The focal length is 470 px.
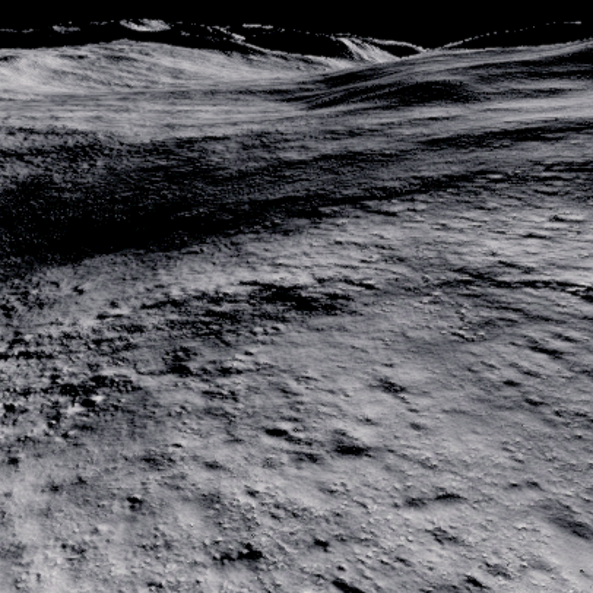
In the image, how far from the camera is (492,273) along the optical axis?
2031cm

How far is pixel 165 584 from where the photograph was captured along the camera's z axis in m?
8.21

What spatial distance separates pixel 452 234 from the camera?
26.5 metres

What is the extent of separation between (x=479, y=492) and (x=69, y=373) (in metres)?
17.2

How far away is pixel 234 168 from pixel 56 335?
35304 millimetres

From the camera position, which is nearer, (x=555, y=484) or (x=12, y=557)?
(x=555, y=484)

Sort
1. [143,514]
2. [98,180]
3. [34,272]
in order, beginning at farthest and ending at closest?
[98,180], [34,272], [143,514]

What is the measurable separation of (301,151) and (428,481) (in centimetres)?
5404

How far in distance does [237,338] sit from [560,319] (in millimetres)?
12070

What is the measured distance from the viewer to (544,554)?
7364 millimetres

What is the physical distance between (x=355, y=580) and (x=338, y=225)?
27.2m

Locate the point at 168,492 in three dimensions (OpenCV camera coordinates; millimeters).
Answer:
(-3058, 4734, 10820)

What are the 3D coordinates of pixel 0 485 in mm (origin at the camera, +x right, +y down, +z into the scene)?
(-8106, 5233, 12631)

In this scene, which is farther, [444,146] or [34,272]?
[444,146]

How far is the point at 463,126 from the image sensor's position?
57773 millimetres

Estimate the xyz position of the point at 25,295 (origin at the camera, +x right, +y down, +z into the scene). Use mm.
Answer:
(-19692, 181, 35446)

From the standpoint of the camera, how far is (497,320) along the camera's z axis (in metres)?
16.2

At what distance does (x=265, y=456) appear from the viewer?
11.5 m

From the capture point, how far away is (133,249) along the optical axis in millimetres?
40363

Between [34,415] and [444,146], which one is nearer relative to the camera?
[34,415]

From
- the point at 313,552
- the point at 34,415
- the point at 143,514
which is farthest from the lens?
the point at 34,415

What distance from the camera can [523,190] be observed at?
106ft

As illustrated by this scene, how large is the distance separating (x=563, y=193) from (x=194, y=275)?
2389 centimetres
